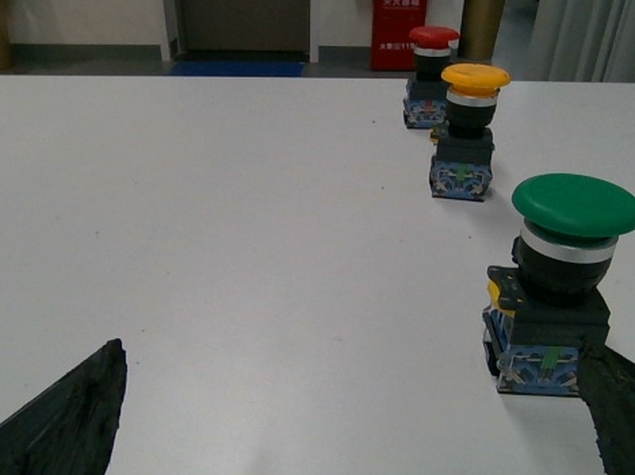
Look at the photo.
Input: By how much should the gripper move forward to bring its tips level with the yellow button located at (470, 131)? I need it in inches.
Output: 9.1
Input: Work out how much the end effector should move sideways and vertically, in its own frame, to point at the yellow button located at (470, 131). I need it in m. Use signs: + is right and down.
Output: [0.092, 0.036]
